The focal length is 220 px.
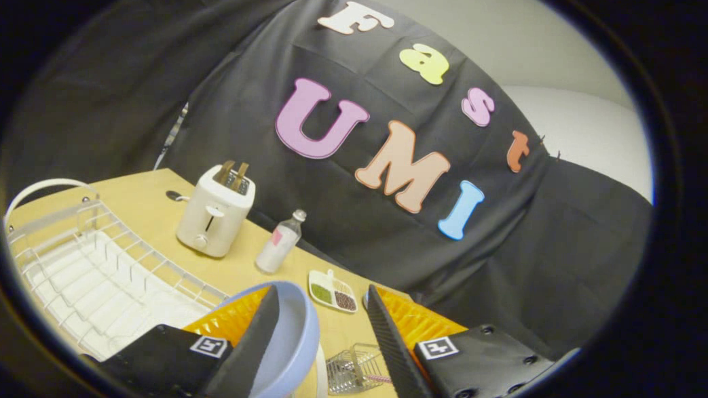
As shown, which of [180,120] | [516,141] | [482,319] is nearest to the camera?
[180,120]

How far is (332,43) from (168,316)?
1.211 metres

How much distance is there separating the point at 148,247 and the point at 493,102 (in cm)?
156.8

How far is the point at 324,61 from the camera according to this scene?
791 millimetres

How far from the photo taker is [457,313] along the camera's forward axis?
1013 mm

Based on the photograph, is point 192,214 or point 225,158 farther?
point 225,158

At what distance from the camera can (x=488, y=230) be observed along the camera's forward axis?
40.71 inches

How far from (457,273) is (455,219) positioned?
1.181ft

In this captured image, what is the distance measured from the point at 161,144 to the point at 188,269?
2.582 ft

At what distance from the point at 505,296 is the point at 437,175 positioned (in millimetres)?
863

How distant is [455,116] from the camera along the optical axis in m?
0.943

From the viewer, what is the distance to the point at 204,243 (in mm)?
401

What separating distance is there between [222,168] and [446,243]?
39.89 inches

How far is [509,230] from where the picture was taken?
109.1 cm

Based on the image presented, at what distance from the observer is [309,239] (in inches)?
35.29

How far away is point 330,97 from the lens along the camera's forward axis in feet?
2.702

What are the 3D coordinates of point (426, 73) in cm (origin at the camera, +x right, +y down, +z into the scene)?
(37.6, -70.5, 88.8)

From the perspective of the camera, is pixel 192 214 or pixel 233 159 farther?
pixel 233 159

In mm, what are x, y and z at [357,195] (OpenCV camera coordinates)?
(14, -16, 900)

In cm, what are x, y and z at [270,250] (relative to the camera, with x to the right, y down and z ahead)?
(-19.9, 14.3, 49.6)

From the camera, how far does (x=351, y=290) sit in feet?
2.128

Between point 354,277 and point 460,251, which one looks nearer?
point 354,277

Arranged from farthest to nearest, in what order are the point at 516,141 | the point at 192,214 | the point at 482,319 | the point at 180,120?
the point at 516,141, the point at 482,319, the point at 180,120, the point at 192,214
